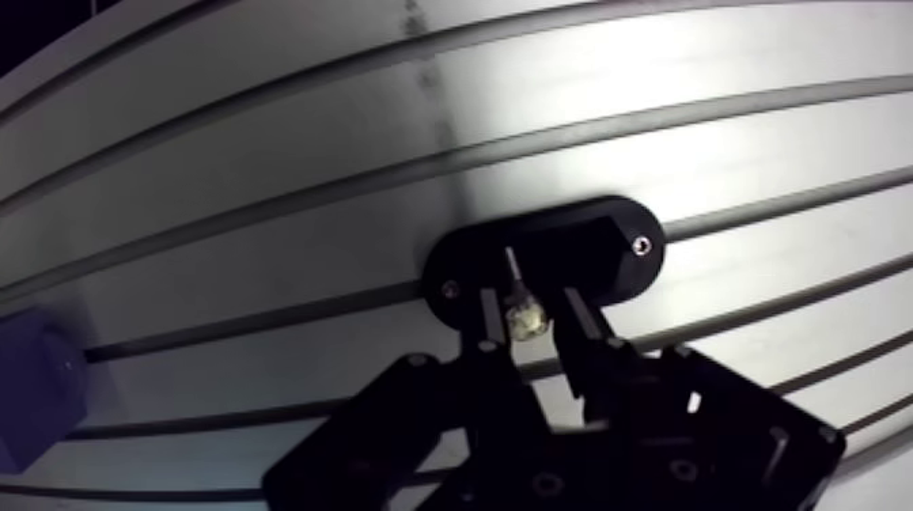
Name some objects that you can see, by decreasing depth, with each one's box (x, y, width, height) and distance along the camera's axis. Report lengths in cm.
1. purple plastic block: [0, 310, 87, 164], 22.8 cm
2. black oval plastic base: [421, 196, 245, 133], 20.5 cm

